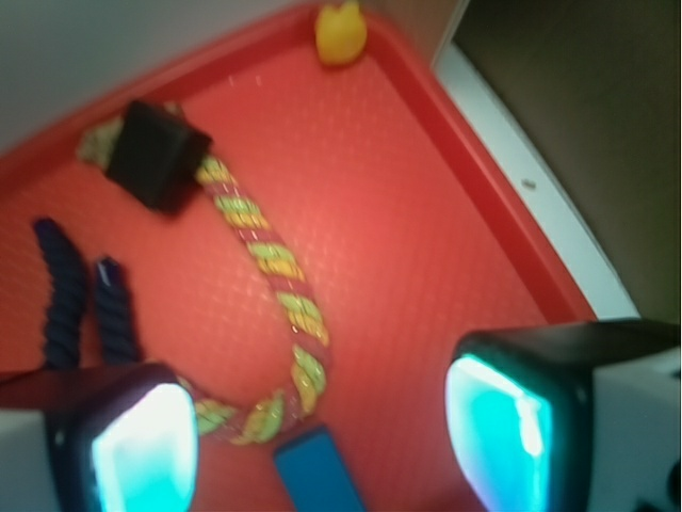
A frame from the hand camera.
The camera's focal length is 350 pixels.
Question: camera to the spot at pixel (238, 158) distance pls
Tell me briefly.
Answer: The spot at pixel (238, 158) sits about 20.0cm away.

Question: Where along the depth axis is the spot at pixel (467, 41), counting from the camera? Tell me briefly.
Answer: 21.6cm or so.

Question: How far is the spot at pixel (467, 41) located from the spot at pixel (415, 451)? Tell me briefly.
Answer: About 24.6cm apart.

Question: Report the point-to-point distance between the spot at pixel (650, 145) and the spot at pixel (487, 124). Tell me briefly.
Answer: 8.9cm or so.

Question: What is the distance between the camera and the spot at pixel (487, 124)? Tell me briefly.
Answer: Depth: 21.6cm.

